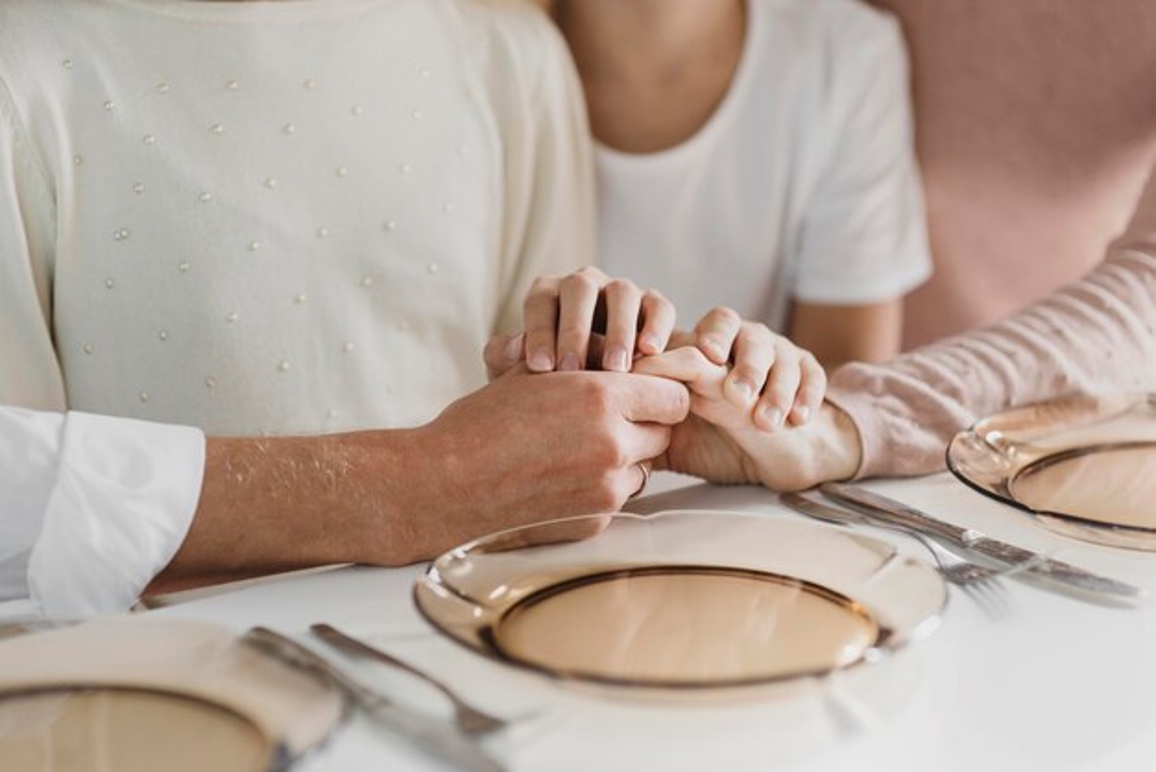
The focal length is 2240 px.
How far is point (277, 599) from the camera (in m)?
1.098
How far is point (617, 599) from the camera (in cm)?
104.5
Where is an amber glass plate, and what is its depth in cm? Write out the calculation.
Location: (682, 601)
Edge pixels: (416, 597), (944, 601)
Size in pixels = sqrt((944 - 416)^2 + (601 - 597)^2) = 528 px
Actual size ≈ 24.5 cm
Depth = focal length * actual size / size in pixels = 2240 * 24.5 / 528 = 103.9 cm
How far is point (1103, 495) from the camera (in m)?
1.223
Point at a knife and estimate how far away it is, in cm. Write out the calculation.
Location: (975, 542)
Edge pixels: (820, 486), (1134, 597)
Size in pixels = sqrt((1134 - 820)^2 + (597 - 486)^2) = 333 px
Actual size ≈ 17.1 cm
Depth = focal length * actual size / size in pixels = 2240 * 17.1 / 333 = 115.0 cm
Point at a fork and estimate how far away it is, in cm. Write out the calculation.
Location: (944, 566)
Edge pixels: (783, 494), (1003, 591)
Size in pixels = sqrt((1003 - 783)^2 + (591 - 494)^2) = 240 px
Actual size ≈ 11.8 cm
Depth = focal length * actual size / size in pixels = 2240 * 11.8 / 240 = 110.1 cm
